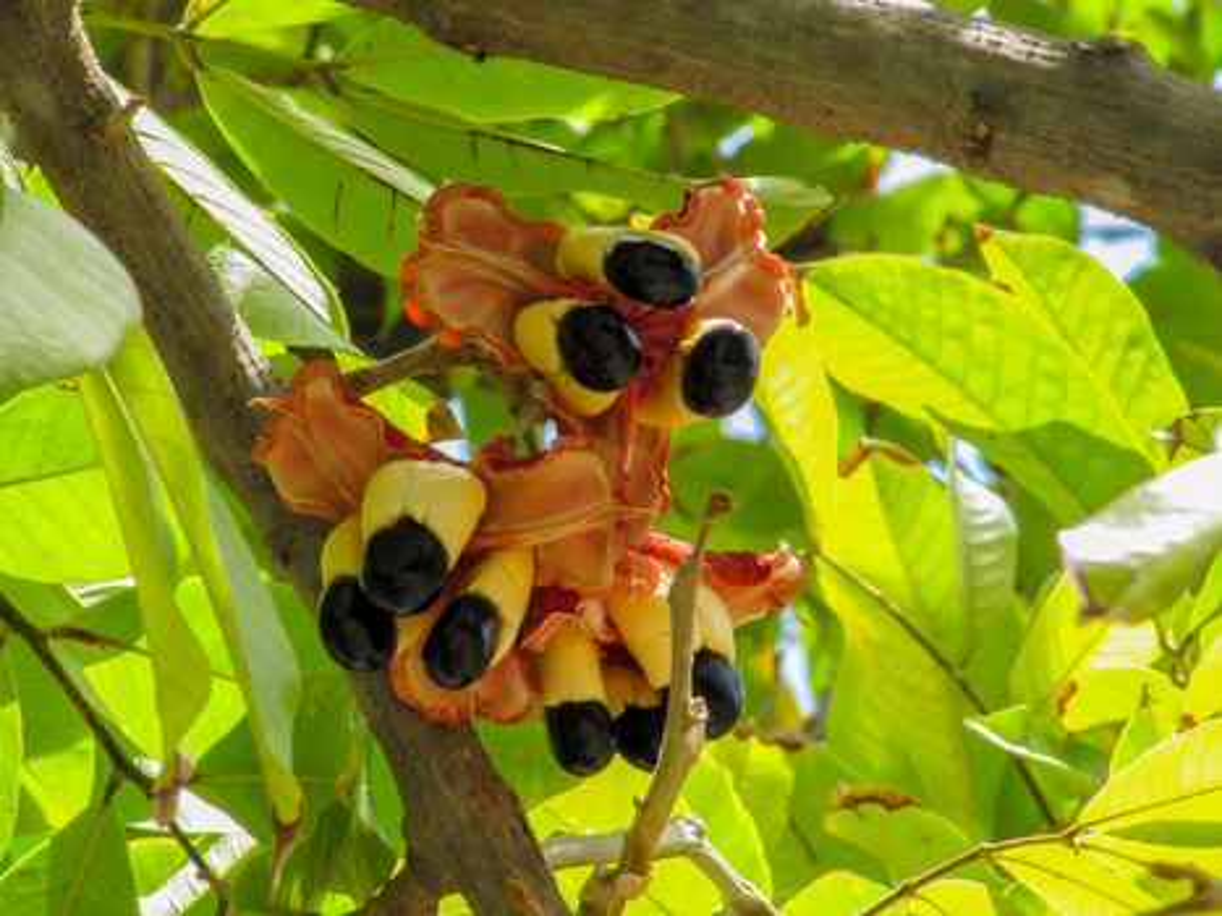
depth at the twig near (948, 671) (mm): 1354
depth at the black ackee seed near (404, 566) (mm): 939
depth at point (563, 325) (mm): 969
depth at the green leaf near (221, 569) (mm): 838
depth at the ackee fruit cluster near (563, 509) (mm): 960
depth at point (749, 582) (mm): 1027
